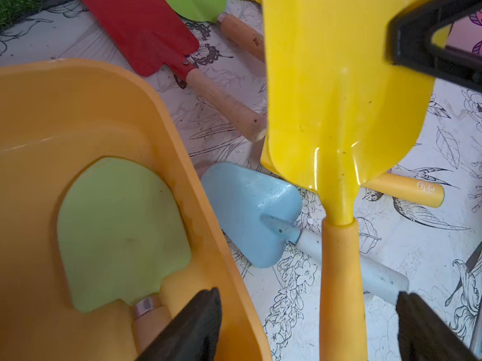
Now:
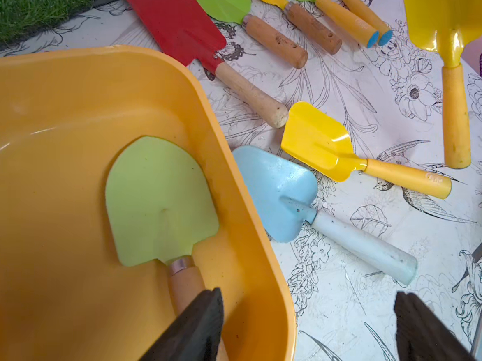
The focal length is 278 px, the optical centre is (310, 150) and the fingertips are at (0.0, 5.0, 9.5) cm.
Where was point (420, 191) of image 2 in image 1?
[411, 200]
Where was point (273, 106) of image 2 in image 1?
[249, 118]
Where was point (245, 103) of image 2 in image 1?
[220, 113]
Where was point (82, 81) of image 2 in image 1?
[22, 101]
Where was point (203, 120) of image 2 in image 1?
[166, 138]
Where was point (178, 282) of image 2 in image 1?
[143, 326]
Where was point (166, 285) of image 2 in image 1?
[130, 330]
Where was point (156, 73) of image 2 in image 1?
[112, 88]
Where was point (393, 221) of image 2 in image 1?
[384, 233]
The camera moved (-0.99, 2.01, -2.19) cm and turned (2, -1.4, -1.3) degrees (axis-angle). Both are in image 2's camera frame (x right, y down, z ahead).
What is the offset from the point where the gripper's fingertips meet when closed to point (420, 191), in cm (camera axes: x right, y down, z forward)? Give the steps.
Same point in image 1: (411, 200)
Lens distortion: small
With the camera's turn undone = (411, 200) rotated by (-2, 1.4, 1.3) degrees = (418, 213)
Disparity in y = 213 - 191 = 22 px
Pixels from centre = 213 - 150 = 63 px
Depth = (focal length * move down - pixels from centre * move ahead) / disparity = (278 * 2.01 - 63 * (-2.19)) / 22 = (558.78 - (-137.97)) / 22 = 696.75 / 22 = 31.7 cm
Right of the camera ≈ 12.5 cm
Down from the camera ≈ 4.4 cm
Offset = (right, down, depth) - fingertips = (12.5, 4.4, 31.7) - (0.0, 5.0, 9.5) = (12.5, -0.6, 22.2) cm
Is that point where the fingertips would close? no
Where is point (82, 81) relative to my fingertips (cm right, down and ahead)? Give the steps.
Same point in image 1: (22, 101)
Lens distortion: small
With the camera's turn undone = (22, 101) rotated by (-2, 1.4, 1.3) degrees = (38, 106)
Disparity in x = 38 - 82 = -44 px
Pixels from centre = 38 - 310 = -272 px
Depth = (focal length * move right - pixels from centre * move ahead) / disparity = (278 * (-0.99) - (-272) * (-2.19)) / (-44) = (-275.22 - 595.68) / (-44) = -870.9 / (-44) = 19.8 cm
Right of the camera ≈ -16.3 cm
Down from the camera ≈ -4.6 cm
Offset = (right, down, depth) - fingertips = (-16.3, -4.6, 19.8) - (0.0, 5.0, 9.5) = (-16.3, -9.6, 10.3) cm
Is that point where the fingertips would close? no
